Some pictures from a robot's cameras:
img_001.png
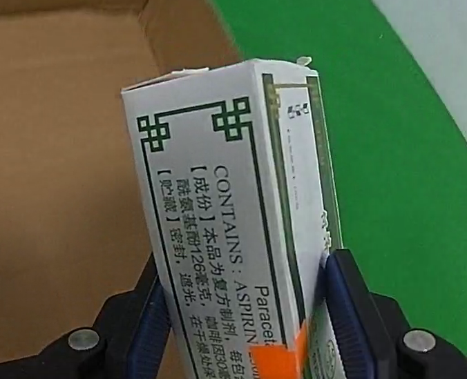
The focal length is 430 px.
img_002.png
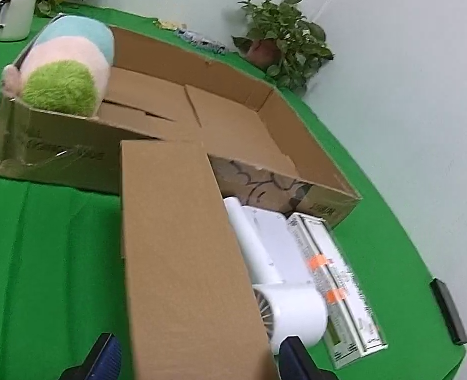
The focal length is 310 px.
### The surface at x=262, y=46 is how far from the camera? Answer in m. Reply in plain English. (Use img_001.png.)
0.398 meters from the camera.

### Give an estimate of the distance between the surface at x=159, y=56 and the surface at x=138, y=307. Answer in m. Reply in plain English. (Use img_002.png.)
My estimate is 0.498 meters.

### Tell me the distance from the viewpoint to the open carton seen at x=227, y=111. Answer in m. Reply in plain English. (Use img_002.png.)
0.571 meters or so.

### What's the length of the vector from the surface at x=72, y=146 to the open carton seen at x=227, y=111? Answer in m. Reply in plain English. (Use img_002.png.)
Just about 0.380 meters.

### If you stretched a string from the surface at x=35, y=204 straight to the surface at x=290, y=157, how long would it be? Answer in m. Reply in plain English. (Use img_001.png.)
About 0.164 meters apart.

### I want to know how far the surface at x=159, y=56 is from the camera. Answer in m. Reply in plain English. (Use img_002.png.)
It's about 0.512 meters away.

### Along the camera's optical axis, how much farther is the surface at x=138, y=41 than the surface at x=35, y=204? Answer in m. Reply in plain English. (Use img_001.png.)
That's about 0.083 meters.

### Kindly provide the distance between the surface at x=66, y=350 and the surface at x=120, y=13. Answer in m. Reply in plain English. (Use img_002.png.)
Somewhere around 1.218 meters.

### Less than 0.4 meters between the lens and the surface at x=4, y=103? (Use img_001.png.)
Yes.

